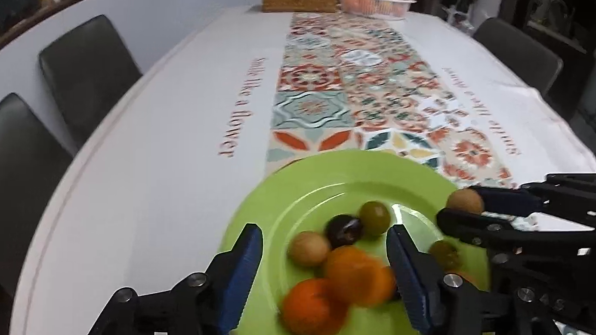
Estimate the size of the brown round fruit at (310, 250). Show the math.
True size ≈ 2.6 cm
Edges: (295, 235), (322, 262)
Size in the image = sqrt((322 - 295)^2 + (262 - 235)^2) = 38 px
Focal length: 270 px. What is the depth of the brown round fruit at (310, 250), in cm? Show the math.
Depth = focal length * true size / size in the image = 270 * 2.6 / 38 = 18.5 cm
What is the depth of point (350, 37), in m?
0.583
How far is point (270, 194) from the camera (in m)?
0.215
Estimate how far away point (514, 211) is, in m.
0.141
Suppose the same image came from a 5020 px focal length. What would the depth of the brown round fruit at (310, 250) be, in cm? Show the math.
Depth = focal length * true size / size in the image = 5020 * 2.6 / 38 = 343.5 cm
